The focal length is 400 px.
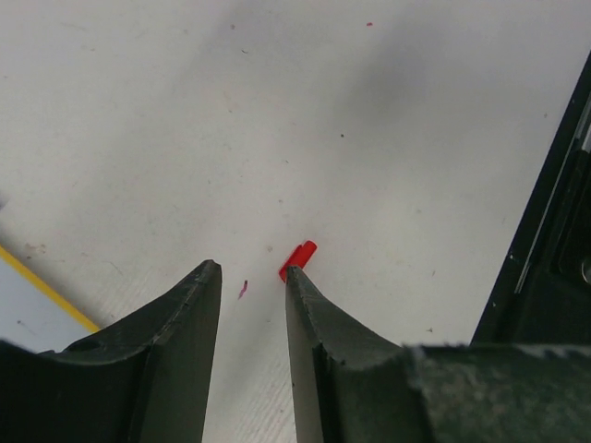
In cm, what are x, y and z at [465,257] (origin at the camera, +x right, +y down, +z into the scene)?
(15.7, 3.3, 38.1)

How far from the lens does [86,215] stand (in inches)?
12.22

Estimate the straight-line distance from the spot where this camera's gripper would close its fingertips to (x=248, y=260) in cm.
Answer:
18.6

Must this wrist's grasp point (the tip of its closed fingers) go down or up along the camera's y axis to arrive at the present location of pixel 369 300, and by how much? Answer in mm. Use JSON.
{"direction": "down", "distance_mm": 49}

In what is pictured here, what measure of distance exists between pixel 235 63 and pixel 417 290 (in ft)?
0.879

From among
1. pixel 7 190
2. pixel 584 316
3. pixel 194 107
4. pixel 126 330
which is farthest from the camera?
pixel 584 316

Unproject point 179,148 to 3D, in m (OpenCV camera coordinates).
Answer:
(-0.101, -0.064, 0.343)

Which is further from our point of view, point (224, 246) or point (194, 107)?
point (194, 107)

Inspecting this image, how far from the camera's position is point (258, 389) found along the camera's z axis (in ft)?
1.015

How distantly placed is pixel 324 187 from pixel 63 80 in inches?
9.77

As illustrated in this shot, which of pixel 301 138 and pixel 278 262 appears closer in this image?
pixel 278 262

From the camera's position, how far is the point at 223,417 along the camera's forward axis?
0.298m

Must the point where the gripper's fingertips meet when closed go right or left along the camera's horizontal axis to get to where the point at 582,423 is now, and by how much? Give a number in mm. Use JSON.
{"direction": "right", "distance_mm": 38}

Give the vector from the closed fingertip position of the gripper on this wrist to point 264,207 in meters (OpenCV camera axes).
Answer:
(-0.011, -0.031, 0.199)

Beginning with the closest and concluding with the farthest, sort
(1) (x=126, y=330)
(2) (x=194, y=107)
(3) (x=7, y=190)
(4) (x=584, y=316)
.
1. (1) (x=126, y=330)
2. (3) (x=7, y=190)
3. (2) (x=194, y=107)
4. (4) (x=584, y=316)

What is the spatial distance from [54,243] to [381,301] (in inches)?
10.76

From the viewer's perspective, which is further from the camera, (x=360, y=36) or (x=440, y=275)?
(x=360, y=36)

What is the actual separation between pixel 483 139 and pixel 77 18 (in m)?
0.408

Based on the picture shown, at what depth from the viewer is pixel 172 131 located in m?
0.344

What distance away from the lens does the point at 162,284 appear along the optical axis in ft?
1.021

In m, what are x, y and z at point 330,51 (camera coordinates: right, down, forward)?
(0.034, -0.170, 0.403)

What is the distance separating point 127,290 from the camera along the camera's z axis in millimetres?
304

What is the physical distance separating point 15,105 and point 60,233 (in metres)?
0.119

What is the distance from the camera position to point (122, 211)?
0.318 meters

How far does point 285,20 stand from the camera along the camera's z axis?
400 millimetres

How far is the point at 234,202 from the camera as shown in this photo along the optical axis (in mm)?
342

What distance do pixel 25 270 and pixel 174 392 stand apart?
24.7cm
